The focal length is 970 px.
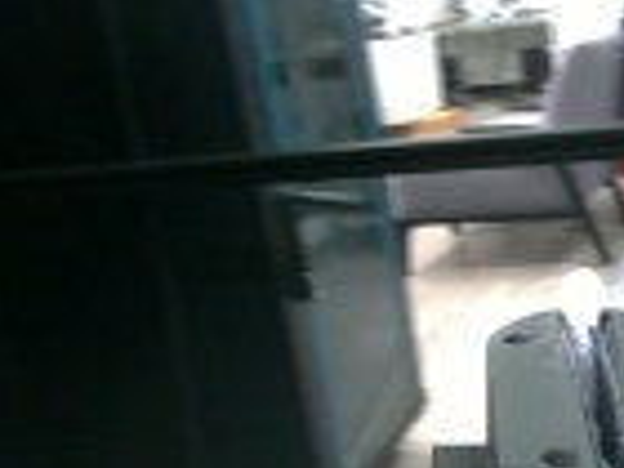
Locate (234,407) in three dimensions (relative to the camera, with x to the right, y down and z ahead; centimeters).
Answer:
(-12.2, 28.5, 161.8)

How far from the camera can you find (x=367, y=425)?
1.95 m

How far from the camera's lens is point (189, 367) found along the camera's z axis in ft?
5.08

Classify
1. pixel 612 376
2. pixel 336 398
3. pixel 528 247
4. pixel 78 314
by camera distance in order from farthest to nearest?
1. pixel 528 247
2. pixel 336 398
3. pixel 78 314
4. pixel 612 376

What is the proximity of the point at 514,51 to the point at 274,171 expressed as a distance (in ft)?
12.78

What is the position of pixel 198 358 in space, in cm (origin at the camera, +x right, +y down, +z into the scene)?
(-17.2, 19.9, 157.5)

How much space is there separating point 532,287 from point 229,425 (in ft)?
6.01

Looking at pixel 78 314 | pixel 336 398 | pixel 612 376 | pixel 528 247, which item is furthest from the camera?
pixel 528 247

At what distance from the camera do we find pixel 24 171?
1484 millimetres

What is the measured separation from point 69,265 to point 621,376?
1475mm

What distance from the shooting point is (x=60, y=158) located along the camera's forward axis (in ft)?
4.93

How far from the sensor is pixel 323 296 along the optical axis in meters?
1.77

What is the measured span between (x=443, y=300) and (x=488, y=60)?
212.3cm

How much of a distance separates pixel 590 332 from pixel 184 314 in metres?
1.46

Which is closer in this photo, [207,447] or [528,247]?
[207,447]

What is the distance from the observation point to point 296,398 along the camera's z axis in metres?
1.62

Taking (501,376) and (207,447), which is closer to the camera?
(501,376)

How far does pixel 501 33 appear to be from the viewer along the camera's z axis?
4942 millimetres

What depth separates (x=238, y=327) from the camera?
159.5cm

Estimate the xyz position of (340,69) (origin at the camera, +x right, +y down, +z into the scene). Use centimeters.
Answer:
(6.3, -30.7, 189.7)

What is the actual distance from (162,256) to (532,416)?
142.2 cm

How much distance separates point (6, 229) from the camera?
154.7cm

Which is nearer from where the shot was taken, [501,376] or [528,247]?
[501,376]
